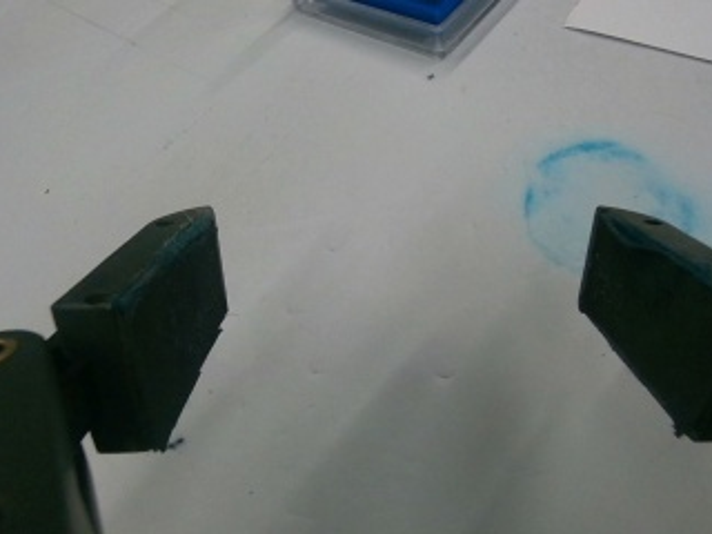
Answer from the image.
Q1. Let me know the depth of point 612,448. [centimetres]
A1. 10.9 cm

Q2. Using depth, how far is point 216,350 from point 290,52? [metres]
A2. 0.139 m

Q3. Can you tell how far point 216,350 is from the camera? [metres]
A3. 0.150 m

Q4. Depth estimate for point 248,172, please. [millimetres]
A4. 185 mm

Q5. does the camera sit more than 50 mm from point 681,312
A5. yes

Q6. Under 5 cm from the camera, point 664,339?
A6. no

